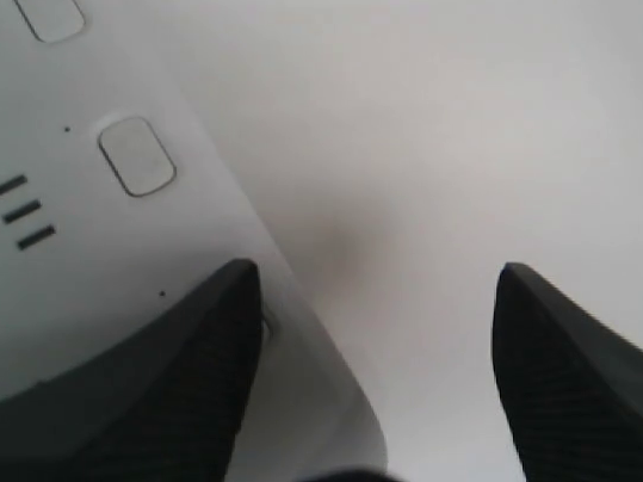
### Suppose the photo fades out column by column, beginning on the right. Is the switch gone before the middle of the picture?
No.

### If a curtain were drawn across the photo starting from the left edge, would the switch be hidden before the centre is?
Yes.

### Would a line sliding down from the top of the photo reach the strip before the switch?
No.

